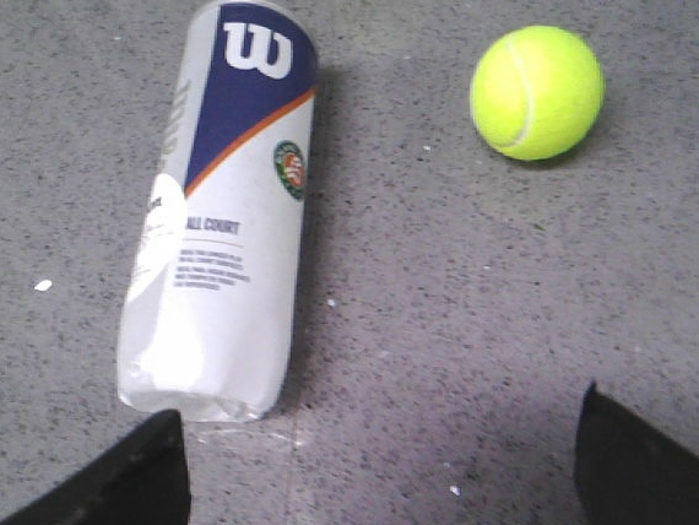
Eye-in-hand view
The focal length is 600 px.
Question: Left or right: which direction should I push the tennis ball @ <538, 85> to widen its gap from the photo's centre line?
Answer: Right

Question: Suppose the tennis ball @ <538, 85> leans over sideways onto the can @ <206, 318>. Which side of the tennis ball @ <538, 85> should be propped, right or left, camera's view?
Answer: Left

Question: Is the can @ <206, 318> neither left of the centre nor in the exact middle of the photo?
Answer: No

